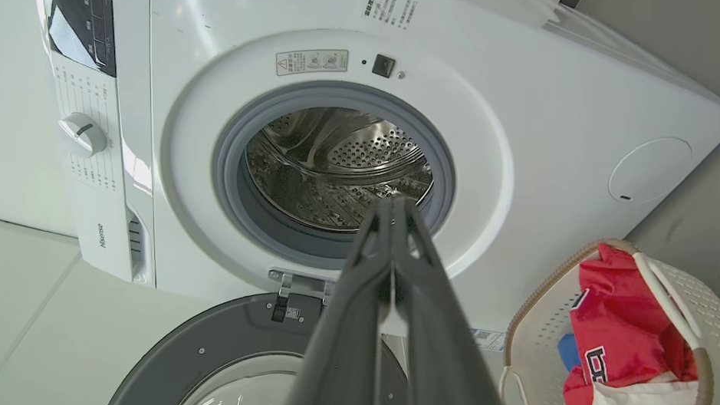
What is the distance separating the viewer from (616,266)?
1.489ft

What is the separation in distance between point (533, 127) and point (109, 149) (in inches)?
21.22

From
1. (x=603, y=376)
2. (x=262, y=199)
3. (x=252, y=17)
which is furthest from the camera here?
(x=262, y=199)

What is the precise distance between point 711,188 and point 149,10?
0.72 meters

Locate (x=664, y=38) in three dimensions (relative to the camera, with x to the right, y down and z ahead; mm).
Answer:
(530, -286, 604)

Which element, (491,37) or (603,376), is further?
(603,376)

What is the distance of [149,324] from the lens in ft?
4.16

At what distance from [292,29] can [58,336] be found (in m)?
1.29

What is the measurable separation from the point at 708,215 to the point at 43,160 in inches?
65.58

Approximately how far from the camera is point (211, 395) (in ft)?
1.85

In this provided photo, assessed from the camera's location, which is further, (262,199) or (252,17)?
(262,199)

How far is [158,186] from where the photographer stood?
532 millimetres

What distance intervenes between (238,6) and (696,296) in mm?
582

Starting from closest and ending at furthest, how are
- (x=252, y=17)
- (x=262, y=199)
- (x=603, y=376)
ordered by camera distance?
(x=252, y=17) < (x=603, y=376) < (x=262, y=199)

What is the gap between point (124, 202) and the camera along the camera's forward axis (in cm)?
56.2

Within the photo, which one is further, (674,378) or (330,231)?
(330,231)

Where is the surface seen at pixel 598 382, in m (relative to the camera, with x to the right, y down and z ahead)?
(0.297, 0.225, 0.454)

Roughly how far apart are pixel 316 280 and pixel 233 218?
18.5 centimetres

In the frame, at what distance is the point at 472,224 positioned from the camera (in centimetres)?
57.8

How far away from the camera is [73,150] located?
1.650 feet

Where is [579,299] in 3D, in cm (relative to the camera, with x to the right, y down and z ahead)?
(28.9, 12.9, 48.4)

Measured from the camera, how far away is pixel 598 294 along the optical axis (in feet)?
1.55

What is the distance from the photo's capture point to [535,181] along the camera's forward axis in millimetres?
502
